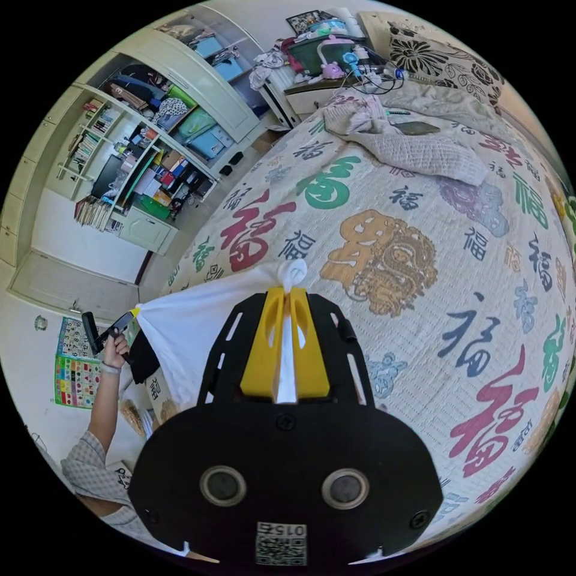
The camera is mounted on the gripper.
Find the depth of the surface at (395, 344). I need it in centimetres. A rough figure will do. 20 cm.
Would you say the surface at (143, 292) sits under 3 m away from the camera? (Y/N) Y.
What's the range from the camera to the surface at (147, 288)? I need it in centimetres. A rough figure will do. 187 cm.
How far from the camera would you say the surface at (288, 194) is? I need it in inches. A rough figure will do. 15 in.
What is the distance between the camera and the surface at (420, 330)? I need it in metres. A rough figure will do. 0.19 m.
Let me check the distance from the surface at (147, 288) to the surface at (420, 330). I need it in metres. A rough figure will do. 2.70 m.
